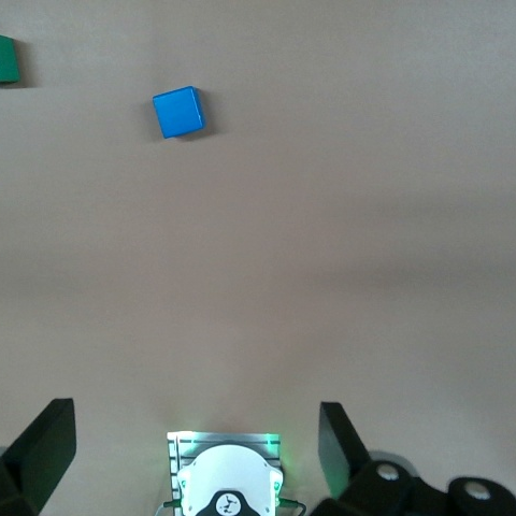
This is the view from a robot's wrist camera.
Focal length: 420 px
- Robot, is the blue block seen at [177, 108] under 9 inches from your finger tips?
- No.
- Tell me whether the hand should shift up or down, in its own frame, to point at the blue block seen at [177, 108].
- Up.
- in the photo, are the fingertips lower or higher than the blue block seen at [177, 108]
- Lower.
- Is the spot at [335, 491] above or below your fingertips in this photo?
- Below.
